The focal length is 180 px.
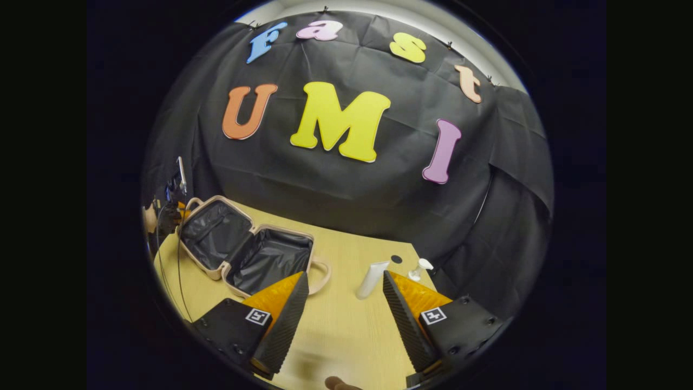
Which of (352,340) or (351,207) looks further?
(351,207)

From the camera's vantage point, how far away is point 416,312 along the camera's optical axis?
3.24 inches

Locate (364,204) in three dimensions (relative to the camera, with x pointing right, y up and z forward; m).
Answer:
(0.097, 0.038, 0.813)

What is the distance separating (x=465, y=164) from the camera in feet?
2.387

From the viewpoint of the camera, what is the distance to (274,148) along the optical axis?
729mm

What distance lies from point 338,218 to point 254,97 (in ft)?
2.704

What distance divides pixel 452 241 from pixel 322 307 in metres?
0.888

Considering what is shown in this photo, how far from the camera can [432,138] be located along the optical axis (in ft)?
2.185

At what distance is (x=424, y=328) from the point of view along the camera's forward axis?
0.208 ft

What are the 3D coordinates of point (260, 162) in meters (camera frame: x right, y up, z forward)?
(-0.398, 0.269, 0.760)

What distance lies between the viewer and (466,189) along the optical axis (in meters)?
0.793

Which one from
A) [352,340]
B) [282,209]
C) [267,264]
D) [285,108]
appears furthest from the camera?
[282,209]

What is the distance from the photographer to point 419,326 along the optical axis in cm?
6.8

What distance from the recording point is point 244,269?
0.467 metres

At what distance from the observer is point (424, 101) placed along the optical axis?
0.593m

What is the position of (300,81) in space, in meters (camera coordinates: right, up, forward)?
(-0.197, 0.678, 0.592)

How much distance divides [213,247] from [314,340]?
1.431 ft

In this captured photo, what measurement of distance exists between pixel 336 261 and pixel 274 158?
1.910 feet

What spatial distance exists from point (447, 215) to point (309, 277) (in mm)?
774

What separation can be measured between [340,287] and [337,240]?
0.294m

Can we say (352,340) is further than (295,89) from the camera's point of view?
No

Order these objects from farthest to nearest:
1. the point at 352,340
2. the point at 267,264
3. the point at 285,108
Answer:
the point at 285,108 > the point at 267,264 > the point at 352,340
